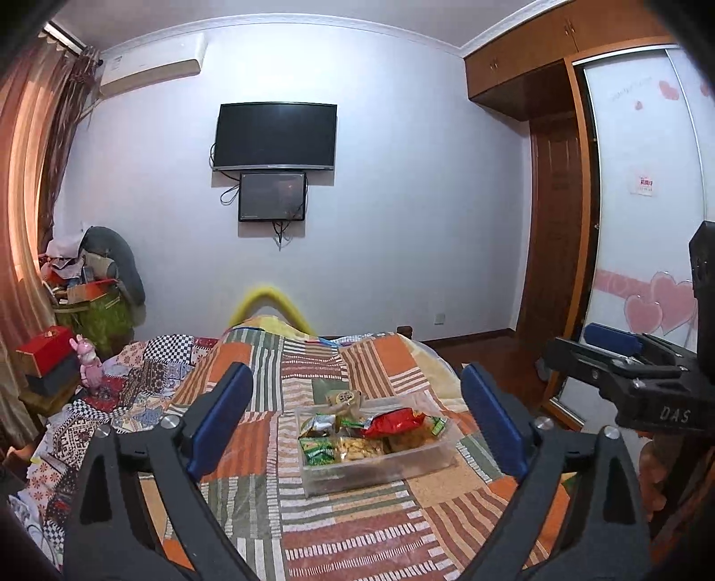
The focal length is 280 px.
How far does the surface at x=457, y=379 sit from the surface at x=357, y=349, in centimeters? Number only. 35.2
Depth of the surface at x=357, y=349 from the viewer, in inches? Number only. 36.4
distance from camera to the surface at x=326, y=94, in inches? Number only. 56.6
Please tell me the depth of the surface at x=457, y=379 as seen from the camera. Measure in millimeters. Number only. 749
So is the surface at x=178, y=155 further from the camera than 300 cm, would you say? no
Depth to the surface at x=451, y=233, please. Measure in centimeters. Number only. 192.0
